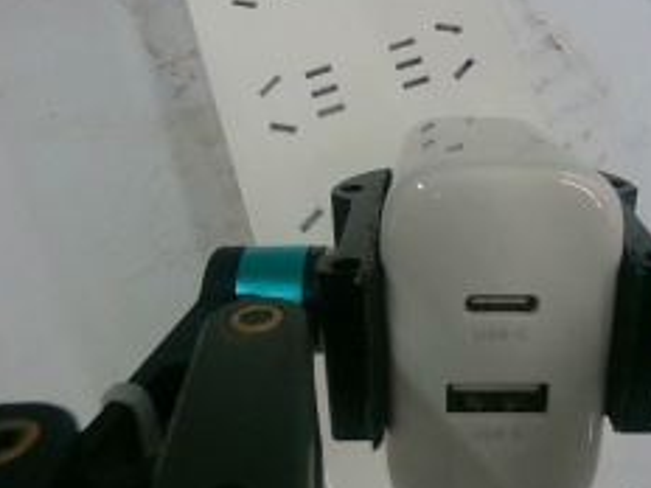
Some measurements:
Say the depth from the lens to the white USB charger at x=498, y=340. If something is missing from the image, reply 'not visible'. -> Seen from the camera, the white USB charger at x=498, y=340 lies at a depth of 8.2 cm.
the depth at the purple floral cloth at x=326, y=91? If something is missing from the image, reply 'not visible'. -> not visible
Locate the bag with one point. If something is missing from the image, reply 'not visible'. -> not visible
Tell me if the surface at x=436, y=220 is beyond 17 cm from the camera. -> No
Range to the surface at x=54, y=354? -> The camera is separated from the surface at x=54, y=354 by 20.4 cm.
